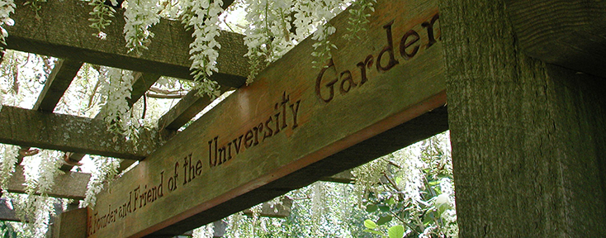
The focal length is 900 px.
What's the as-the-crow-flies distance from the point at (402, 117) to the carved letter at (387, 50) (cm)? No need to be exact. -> 14 centimeters.
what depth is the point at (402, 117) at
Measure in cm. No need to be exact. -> 162 centimeters.
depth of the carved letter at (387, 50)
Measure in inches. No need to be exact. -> 66 inches.
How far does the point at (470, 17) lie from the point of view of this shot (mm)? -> 1270 millimeters.
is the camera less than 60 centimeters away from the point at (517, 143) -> No.
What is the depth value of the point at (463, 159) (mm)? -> 1241 millimeters.
